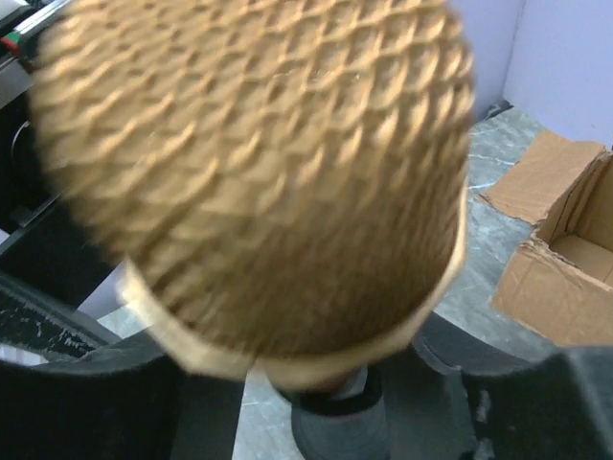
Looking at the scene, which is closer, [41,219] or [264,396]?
[41,219]

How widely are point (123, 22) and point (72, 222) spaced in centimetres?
12.8

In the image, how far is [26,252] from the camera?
158 millimetres

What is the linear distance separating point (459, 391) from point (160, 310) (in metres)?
0.045

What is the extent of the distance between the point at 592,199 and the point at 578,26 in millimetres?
222

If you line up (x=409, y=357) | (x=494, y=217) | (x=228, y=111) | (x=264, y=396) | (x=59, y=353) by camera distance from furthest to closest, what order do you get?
(x=494, y=217)
(x=264, y=396)
(x=59, y=353)
(x=409, y=357)
(x=228, y=111)

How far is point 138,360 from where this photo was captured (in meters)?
0.071

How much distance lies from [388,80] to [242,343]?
46 mm

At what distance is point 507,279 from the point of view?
13.02 inches

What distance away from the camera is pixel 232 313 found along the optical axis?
64 millimetres

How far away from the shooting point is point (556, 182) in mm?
344

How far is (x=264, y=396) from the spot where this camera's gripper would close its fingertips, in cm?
32.3

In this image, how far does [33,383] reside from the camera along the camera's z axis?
1.73 inches

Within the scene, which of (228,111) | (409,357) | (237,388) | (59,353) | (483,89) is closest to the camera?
(228,111)

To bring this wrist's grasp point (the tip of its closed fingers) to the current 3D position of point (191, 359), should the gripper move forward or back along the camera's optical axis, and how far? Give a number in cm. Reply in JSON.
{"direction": "back", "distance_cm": 7.8}

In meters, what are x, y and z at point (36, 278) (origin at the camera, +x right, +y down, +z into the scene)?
(-0.103, 0.019, 0.165)

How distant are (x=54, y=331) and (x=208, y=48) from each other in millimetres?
122

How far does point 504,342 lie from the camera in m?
0.404

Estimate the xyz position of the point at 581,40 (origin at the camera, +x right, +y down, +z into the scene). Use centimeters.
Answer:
(32.9, -22.6, 47.2)

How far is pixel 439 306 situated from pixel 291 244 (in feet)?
1.379

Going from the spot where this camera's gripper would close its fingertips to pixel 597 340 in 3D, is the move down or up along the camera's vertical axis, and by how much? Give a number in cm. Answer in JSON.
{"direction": "down", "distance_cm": 6.4}

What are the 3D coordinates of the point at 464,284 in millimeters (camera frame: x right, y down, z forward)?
(175, 60, 452)

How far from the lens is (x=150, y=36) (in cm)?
6.1

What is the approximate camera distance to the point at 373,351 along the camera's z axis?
0.247 ft

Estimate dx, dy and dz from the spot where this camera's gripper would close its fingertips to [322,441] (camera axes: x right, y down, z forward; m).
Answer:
(0.012, 0.175, 0.229)

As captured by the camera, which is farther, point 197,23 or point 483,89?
point 483,89

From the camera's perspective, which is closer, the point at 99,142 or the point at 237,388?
the point at 99,142
